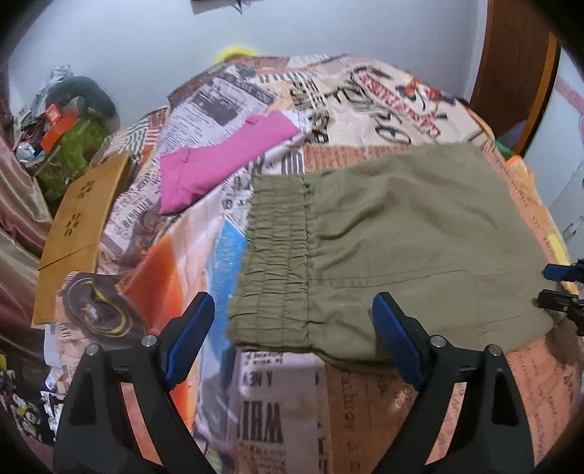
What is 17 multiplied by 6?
102

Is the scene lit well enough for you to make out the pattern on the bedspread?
Yes, the light is bright and even enough that the printed pattern shows clearly.

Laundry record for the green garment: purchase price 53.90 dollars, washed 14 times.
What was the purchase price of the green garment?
53.90 dollars

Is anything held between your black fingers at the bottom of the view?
No, nothing is gripped between them, though they are right by the near edge of the green garment.

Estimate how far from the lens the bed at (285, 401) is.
roughly 11.3 cm

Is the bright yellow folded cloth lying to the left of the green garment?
The folded cloth to the left of the green garment is bright pink, not yellow.

